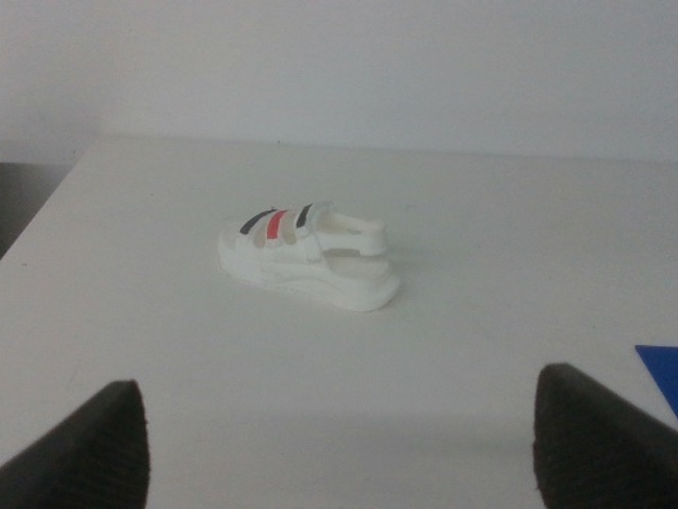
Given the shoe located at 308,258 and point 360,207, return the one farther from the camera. Point 360,207.
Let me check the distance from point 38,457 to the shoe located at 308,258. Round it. 31 cm.
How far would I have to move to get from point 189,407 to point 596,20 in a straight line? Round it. 49 cm.
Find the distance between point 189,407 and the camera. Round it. 32 cm.
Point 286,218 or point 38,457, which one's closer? Point 38,457.
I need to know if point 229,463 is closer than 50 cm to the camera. Yes.
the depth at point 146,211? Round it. 51 cm.
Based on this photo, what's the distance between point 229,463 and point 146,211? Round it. 27 cm.
